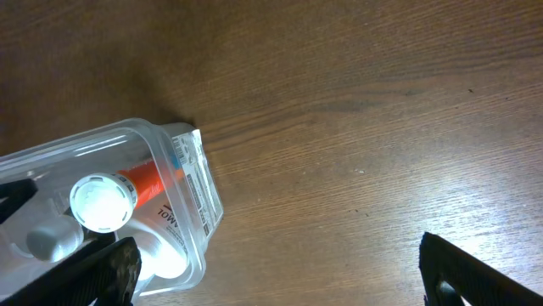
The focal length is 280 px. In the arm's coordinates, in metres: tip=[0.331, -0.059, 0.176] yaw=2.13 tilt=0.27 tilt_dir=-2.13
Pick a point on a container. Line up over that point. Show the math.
Container: pixel (114, 148)
Spot straight below the gripper: (292, 153)
Error right in the picture ≈ -0.195 m
Error up in the picture ≈ 0.001 m
Picture right, in the arm's axes = (cos(yaw), sin(yaw)) = (cos(2.13), sin(2.13)) = (-0.531, 0.848)
Picture up, in the arm's axes = (-sin(yaw), cos(yaw)) = (-0.848, -0.531)
Move = error right × picture right + error up × picture up = -0.195 × (-0.531, 0.848) + 0.001 × (-0.848, -0.531) = (0.103, -0.166) m
Target = tip + move = (0.331, -0.059) + (0.103, -0.166) = (0.434, -0.225) m
Length of the move = √(0.103² + (-0.166)²) = 0.195 m
Lined up already (within 0.02 m)? 0.195 ≥ 0.02, so no
